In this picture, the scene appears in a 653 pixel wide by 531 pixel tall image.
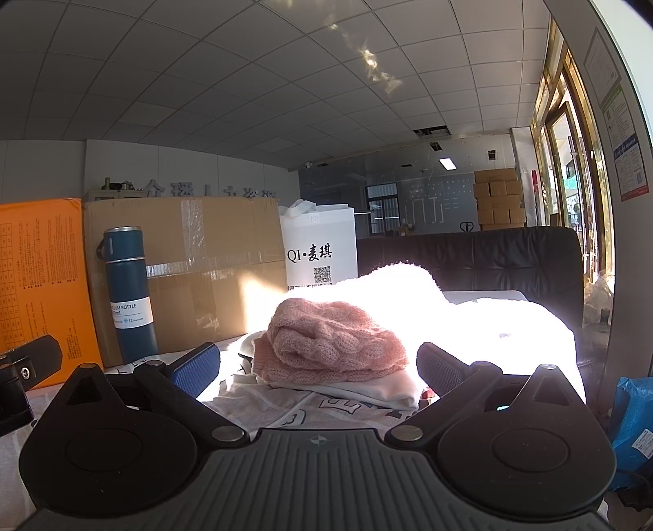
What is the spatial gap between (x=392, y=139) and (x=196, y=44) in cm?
356.9

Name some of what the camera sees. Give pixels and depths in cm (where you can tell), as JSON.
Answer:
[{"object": "fluffy white garment", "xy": [469, 319]}, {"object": "folded white garment", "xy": [367, 388], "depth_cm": 26.2}, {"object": "folded pink knit sweater", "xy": [331, 339], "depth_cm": 25.6}, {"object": "black sofa", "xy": [490, 262], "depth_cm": 136.3}]

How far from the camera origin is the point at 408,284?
0.314 m

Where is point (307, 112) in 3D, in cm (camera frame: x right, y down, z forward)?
(-10.1, -197.8, 342.1)

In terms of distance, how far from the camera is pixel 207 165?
4.358 meters

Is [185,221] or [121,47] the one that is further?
[121,47]

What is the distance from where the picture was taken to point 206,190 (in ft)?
14.347

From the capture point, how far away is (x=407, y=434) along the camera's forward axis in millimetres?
56

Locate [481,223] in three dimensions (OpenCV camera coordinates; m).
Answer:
(2.025, -0.596, 3.320)

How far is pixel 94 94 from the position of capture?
1.950m

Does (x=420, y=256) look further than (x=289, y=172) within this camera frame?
No

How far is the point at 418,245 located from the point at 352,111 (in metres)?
2.618

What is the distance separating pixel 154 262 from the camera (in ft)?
1.473

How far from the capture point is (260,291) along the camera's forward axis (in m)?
0.598

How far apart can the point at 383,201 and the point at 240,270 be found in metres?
5.287

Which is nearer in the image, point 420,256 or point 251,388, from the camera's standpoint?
point 251,388

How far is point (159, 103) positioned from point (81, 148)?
1334 millimetres

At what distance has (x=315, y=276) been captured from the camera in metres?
0.761
